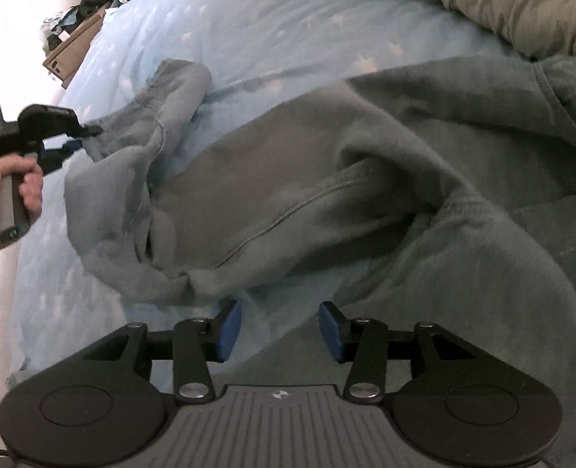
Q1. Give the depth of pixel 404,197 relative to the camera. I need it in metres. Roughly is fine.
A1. About 0.19 metres.

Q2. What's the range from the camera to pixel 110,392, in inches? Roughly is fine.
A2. I'd estimate 2 inches.

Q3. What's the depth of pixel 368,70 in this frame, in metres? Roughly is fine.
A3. About 0.30 metres.

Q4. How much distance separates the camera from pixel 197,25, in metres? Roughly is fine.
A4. Looks like 0.44 metres.

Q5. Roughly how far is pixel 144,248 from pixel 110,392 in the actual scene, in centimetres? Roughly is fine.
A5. About 23 centimetres.

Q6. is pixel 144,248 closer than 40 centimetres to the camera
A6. yes

